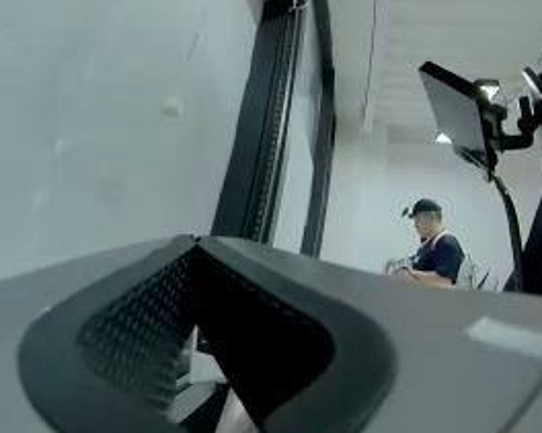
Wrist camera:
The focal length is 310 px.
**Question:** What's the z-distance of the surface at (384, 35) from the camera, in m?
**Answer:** 1.983 metres

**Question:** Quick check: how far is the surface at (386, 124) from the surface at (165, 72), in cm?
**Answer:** 402.7 centimetres

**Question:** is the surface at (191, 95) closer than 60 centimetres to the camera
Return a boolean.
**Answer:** true

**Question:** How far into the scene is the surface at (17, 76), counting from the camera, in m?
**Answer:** 0.153 metres

